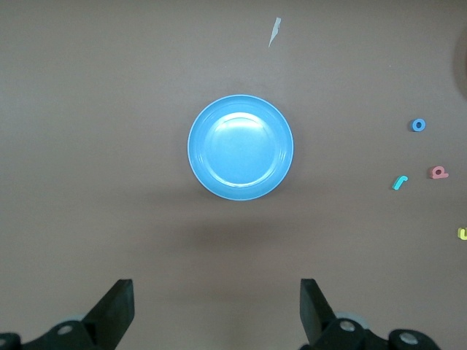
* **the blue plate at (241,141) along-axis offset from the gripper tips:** 39 cm
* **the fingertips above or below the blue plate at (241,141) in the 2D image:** below
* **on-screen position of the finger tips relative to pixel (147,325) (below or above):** above
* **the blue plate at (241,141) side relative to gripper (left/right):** right
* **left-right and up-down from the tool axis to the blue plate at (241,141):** right by 2 cm, up by 10 cm
